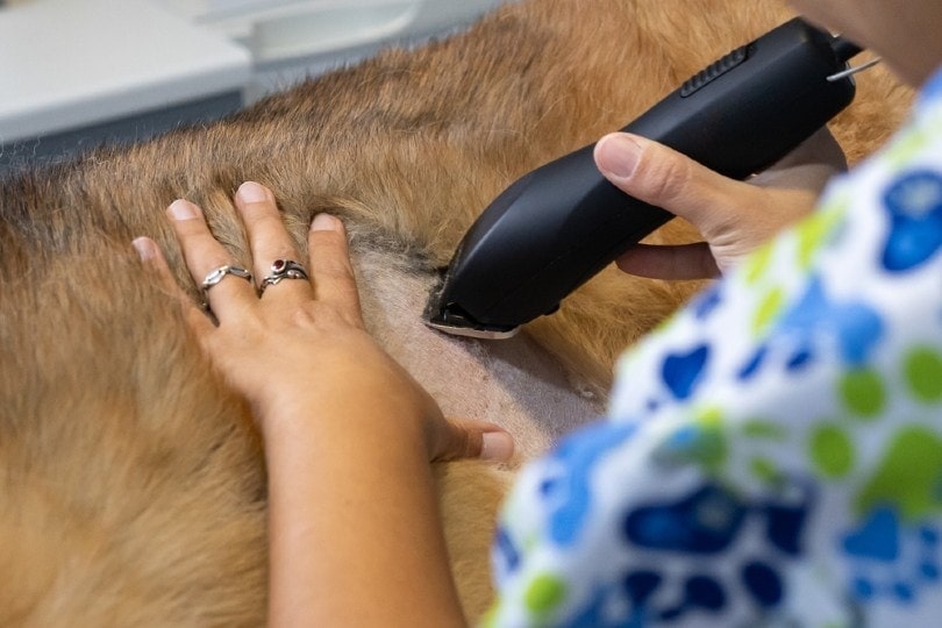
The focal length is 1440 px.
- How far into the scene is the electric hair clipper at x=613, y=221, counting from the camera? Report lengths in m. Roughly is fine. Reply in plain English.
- The electric hair clipper at x=613, y=221 has a depth from the camera of 0.52 m.
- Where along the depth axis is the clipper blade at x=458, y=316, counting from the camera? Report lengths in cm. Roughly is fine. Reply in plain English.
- In camera coordinates, the clipper blade at x=458, y=316 has a depth of 55 cm.
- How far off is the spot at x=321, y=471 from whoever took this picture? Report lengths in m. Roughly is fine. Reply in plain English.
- The spot at x=321, y=471 is at a depth of 0.44 m.
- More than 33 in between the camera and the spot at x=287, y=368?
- no
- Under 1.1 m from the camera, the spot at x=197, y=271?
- yes
